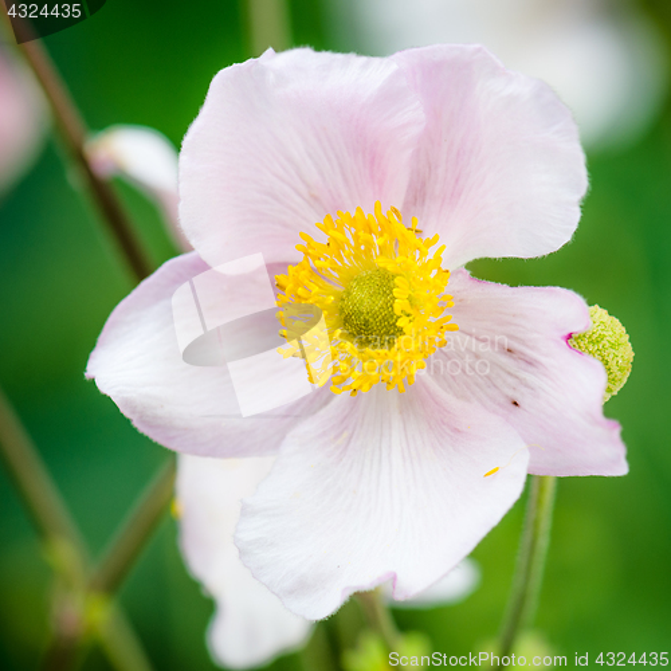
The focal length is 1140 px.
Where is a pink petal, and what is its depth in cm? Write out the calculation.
Location: (377, 497)
Edge pixels: (243, 561), (511, 430)
Size in pixels = √((511 - 243)² + (561 - 430)²) = 298 px
True size ≈ 3.4 cm
Distance from the camera = focal length · true size / size in pixels = 1140 · 3.4 / 298 = 13.0 cm
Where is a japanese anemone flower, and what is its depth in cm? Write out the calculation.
Location: (377, 312)
Edge pixels: (369, 585), (385, 58)
Size in pixels = √((385 - 369)² + (585 - 58)²) = 527 px
True size ≈ 6.1 cm
Distance from the camera = focal length · true size / size in pixels = 1140 · 6.1 / 527 = 13.2 cm
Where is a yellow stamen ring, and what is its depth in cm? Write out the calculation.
Location: (373, 297)
Edge pixels: (342, 212), (404, 389)
Size in pixels = √((404 - 342)² + (389 - 212)²) = 188 px
True size ≈ 2.3 cm
Distance from the camera = focal length · true size / size in pixels = 1140 · 2.3 / 188 = 13.9 cm
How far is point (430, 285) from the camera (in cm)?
13.4
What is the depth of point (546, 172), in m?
0.123
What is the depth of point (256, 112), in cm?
12.7
